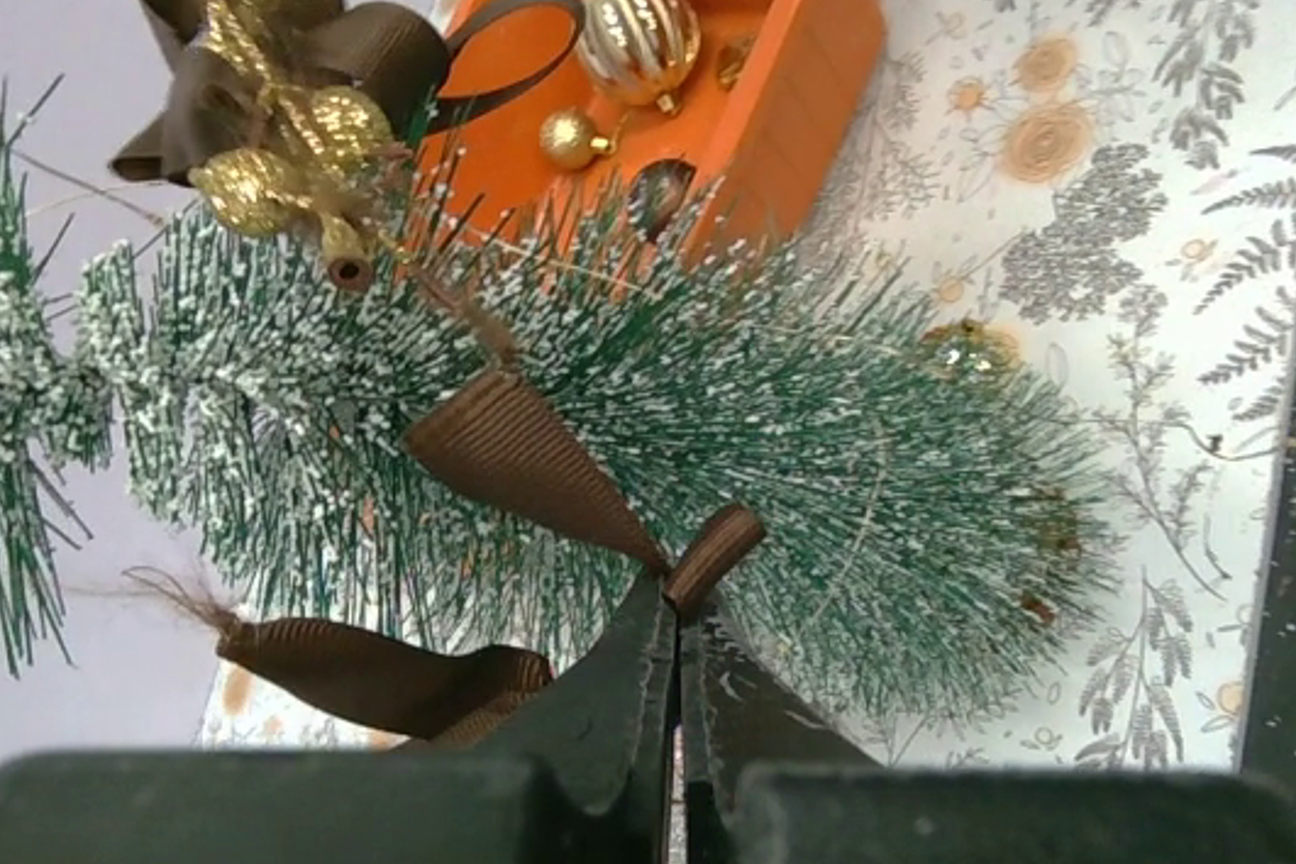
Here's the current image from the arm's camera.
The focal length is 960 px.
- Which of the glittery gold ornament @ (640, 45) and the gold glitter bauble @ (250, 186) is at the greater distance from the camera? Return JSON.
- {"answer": "glittery gold ornament"}
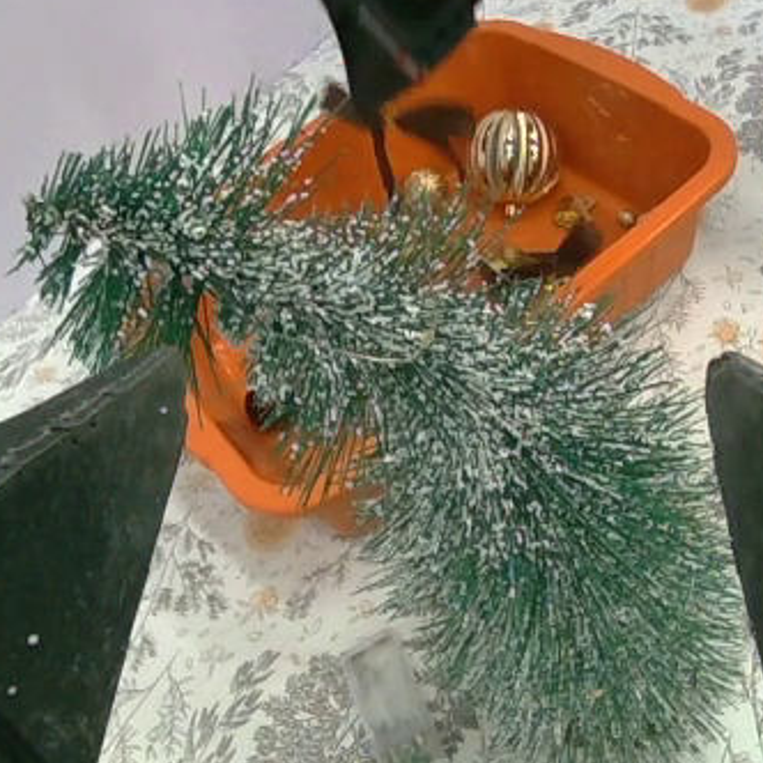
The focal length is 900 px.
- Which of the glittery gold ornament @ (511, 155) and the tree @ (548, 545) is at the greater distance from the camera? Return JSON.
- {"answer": "glittery gold ornament"}
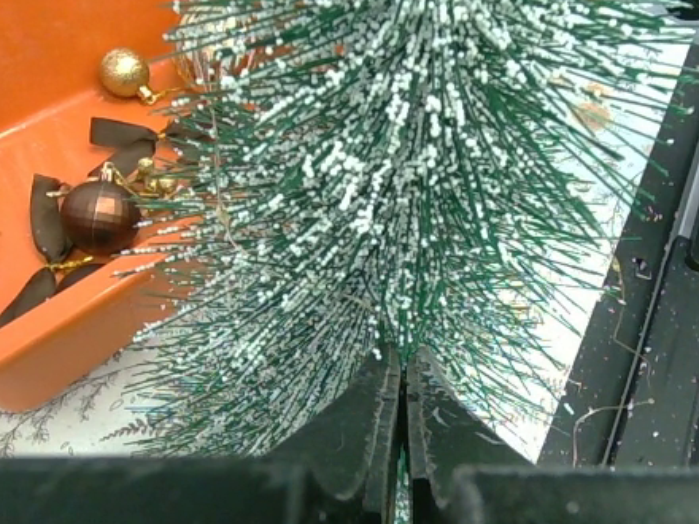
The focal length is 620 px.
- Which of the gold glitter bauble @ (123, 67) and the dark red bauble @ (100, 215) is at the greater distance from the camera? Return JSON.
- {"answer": "gold glitter bauble"}
